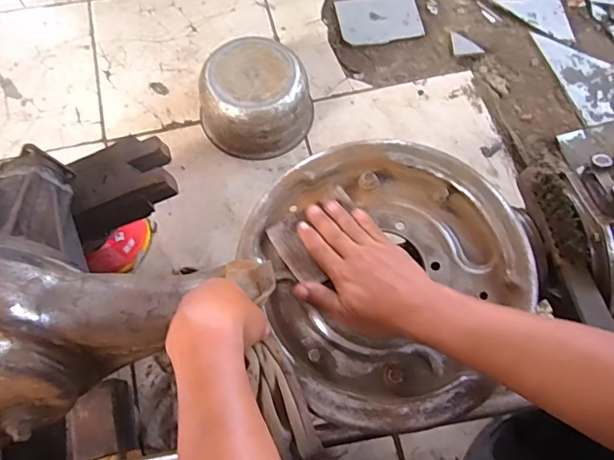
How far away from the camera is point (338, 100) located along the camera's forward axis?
99.4 centimetres

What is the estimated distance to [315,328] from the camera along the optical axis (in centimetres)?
47.7

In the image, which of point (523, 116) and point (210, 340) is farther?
point (523, 116)

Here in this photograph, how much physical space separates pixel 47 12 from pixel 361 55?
0.730m

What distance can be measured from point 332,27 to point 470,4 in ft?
1.114

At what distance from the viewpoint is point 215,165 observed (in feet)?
3.053

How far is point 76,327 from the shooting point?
1.494 ft

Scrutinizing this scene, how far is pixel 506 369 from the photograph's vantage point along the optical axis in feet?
1.212

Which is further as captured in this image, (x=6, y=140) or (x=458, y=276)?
(x=6, y=140)

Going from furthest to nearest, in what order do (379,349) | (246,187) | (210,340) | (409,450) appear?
1. (246,187)
2. (409,450)
3. (379,349)
4. (210,340)

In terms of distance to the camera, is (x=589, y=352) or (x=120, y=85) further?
(x=120, y=85)

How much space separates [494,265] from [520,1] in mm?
897

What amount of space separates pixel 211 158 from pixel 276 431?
24.80 inches

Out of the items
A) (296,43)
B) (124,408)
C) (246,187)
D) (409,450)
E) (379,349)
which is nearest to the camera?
(379,349)

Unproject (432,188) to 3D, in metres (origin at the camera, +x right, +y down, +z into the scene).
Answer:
(0.139, -0.046, 0.512)

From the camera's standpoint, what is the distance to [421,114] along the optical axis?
3.226 ft

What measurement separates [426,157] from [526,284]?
0.168 meters

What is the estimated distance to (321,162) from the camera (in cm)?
52.2

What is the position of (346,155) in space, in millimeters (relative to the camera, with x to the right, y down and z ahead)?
(45, -84, 522)

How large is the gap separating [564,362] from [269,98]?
658mm

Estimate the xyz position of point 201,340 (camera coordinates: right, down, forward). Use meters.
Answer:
(-0.075, 0.079, 0.331)

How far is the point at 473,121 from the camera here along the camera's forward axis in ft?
3.209

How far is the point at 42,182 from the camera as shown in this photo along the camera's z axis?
0.608m
